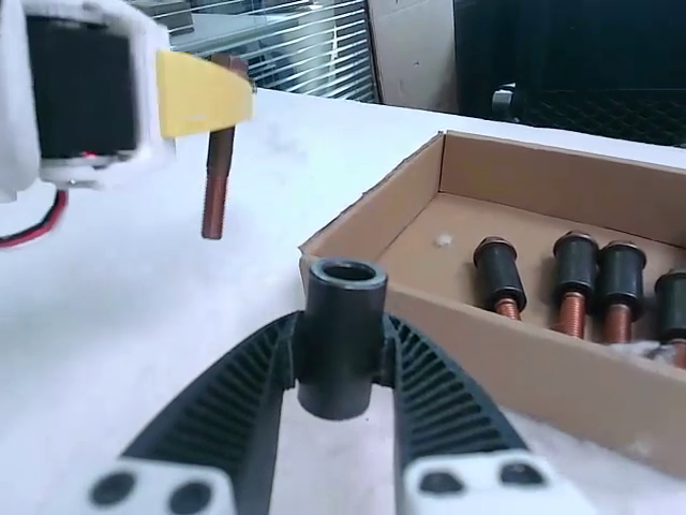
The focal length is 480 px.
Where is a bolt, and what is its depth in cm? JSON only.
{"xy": [494, 254], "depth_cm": 23.0}
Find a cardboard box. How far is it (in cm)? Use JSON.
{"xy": [470, 188], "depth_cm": 30.2}
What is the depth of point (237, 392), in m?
0.098
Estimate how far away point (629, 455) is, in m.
0.164
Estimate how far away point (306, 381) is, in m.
0.123
